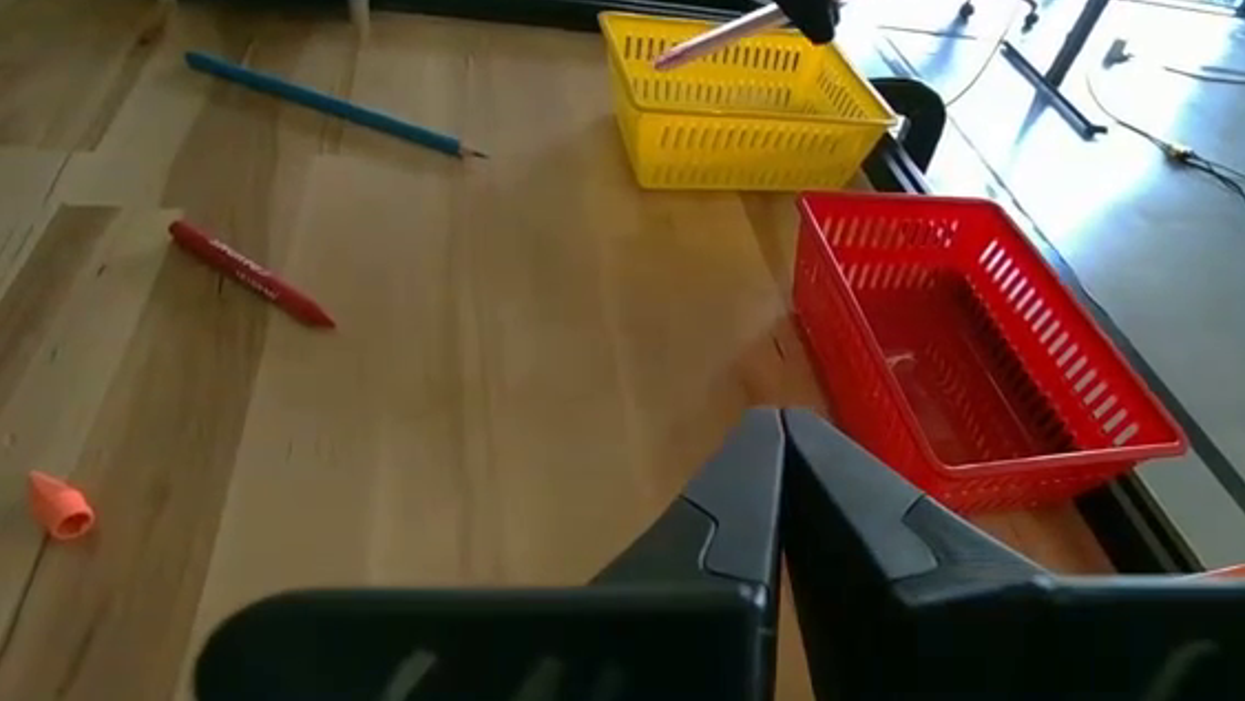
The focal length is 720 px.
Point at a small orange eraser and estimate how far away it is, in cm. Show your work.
Location: (65, 514)
Edge pixels: (29, 478), (83, 532)
Size in the image = √((83 − 29)² + (532 − 478)²) = 76 px
Physical size ≈ 2.2 cm
Depth = focal length × physical size ÷ size in the image = 720 × 2.2 ÷ 76 = 20.8 cm
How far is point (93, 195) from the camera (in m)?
0.305
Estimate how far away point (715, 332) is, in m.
0.331
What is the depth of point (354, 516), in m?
0.234
